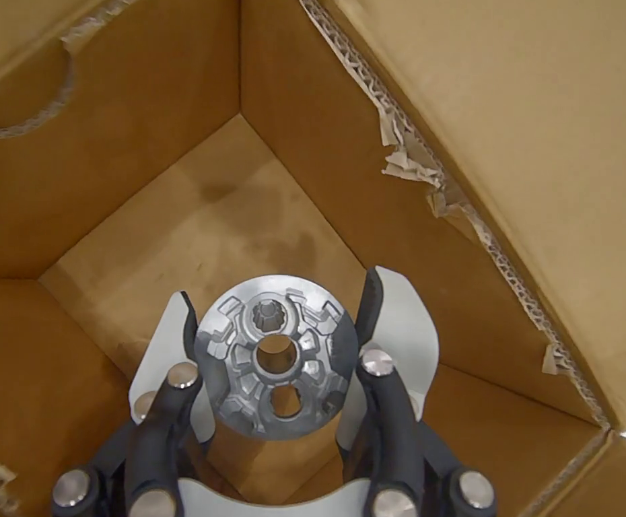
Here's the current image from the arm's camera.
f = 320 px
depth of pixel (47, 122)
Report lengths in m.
0.136 metres.
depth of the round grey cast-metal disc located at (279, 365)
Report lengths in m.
0.117 metres.
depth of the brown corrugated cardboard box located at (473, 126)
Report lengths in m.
0.141 metres.
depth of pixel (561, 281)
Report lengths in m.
0.153 metres.
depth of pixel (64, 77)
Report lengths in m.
0.126 metres.
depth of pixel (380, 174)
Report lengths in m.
0.178 metres.
